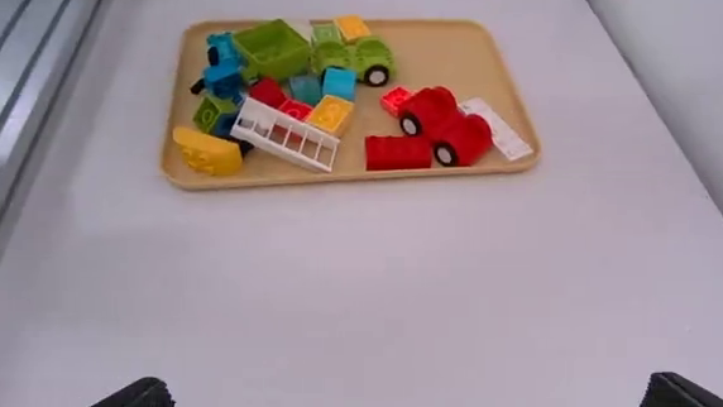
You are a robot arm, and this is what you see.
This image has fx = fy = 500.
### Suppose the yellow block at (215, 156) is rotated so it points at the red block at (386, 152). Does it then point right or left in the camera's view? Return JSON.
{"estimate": "right"}

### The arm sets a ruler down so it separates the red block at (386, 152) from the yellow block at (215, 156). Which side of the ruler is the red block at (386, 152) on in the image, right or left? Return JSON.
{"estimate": "right"}

